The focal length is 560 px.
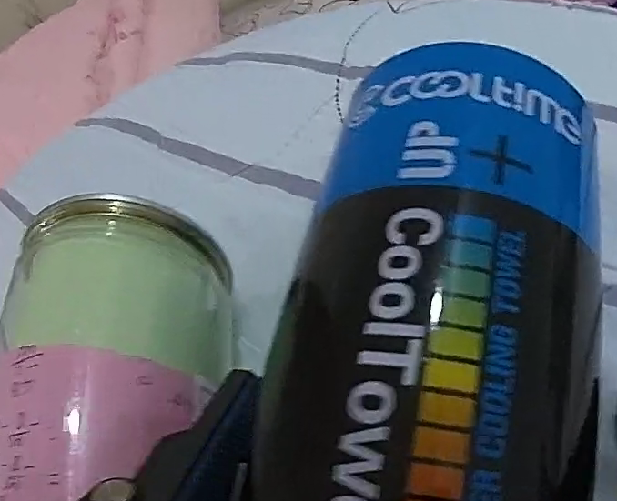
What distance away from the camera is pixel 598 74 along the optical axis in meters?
0.167

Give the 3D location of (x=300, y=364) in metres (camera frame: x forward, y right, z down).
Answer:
(0.087, -0.002, 0.018)

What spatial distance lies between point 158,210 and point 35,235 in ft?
0.123

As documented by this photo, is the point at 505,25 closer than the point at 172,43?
Yes

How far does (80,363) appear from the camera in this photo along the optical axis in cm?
11.0

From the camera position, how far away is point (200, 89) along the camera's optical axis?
27.5 cm

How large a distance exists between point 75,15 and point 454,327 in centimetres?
135.6

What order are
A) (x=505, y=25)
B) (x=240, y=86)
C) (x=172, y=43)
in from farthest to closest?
(x=172, y=43) → (x=240, y=86) → (x=505, y=25)

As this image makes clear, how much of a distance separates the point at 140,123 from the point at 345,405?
24.2cm

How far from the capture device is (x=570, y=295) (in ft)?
0.278

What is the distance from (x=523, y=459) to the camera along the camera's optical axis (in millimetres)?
70

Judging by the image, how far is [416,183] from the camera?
3.64 inches

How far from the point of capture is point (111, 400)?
10.8 cm

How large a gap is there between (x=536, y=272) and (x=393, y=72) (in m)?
0.054

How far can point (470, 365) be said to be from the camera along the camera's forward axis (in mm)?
75

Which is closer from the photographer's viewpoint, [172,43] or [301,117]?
[301,117]

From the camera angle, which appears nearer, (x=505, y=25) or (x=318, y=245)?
(x=318, y=245)

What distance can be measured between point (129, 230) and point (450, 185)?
0.268 ft

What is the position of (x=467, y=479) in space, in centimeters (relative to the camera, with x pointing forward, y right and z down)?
(6.8, 2.0, 3.1)

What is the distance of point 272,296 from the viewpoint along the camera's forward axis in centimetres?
17.3

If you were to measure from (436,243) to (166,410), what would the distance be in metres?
0.067

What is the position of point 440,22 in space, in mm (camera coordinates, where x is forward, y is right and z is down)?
(223, 54, -99)

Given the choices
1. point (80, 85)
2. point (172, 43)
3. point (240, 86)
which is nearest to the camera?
point (240, 86)
